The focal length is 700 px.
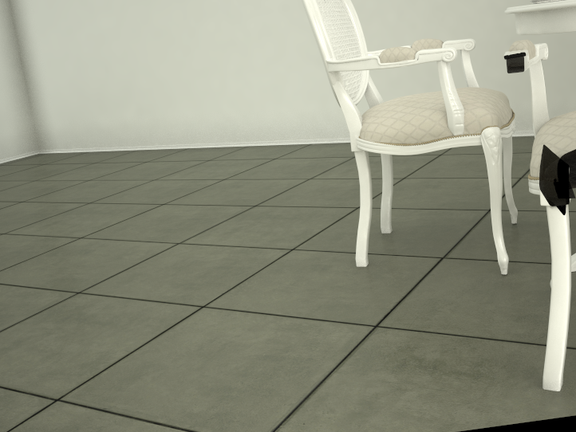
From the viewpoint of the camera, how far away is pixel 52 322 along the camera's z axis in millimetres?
2376

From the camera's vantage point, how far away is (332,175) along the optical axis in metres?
4.11

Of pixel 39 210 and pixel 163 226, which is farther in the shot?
pixel 39 210

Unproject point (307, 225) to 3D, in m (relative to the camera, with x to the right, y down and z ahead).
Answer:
(0.09, 0.04, 3.14)

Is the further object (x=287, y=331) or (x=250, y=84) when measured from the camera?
(x=250, y=84)

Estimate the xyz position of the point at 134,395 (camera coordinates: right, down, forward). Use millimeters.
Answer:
(-385, 449, 1801)

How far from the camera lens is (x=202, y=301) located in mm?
2380

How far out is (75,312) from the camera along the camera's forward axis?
2.43 m

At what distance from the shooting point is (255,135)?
18.5 ft

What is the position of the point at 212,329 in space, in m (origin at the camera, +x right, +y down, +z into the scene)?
(-0.23, 0.34, 2.14)

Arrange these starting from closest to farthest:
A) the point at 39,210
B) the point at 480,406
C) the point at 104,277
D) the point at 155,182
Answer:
the point at 480,406, the point at 104,277, the point at 39,210, the point at 155,182

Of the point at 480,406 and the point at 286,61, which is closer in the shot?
the point at 480,406

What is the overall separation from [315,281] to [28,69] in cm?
534

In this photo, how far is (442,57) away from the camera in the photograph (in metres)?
2.13

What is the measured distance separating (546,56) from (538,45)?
3.9 inches

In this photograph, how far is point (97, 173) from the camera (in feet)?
17.4

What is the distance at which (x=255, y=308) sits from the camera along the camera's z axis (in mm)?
2256

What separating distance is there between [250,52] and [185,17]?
0.68 m

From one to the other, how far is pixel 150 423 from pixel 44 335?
2.54ft

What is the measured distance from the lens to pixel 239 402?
1.70m

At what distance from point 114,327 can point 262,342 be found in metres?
0.54

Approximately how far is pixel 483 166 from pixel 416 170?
363mm

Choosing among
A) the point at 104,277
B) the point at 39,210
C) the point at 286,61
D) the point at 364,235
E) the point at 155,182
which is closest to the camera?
the point at 364,235
